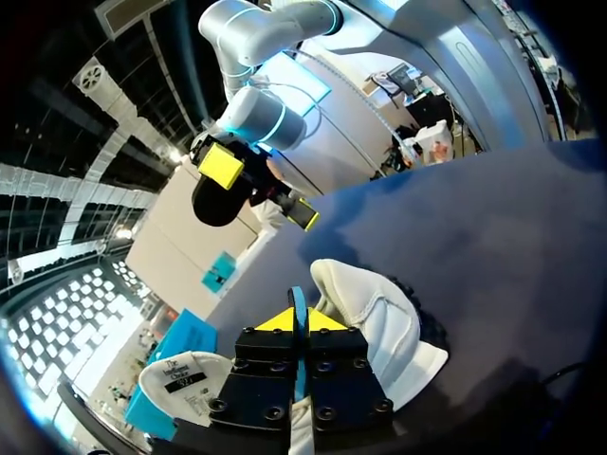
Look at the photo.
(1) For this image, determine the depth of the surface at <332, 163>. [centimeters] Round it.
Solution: about 223 cm
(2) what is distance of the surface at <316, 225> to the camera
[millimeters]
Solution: about 598 mm
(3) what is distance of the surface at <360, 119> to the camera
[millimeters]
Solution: about 2203 mm
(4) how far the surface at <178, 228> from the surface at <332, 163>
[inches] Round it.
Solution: about 76 in
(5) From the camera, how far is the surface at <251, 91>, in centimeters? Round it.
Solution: about 31 cm
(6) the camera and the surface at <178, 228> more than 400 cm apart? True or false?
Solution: false
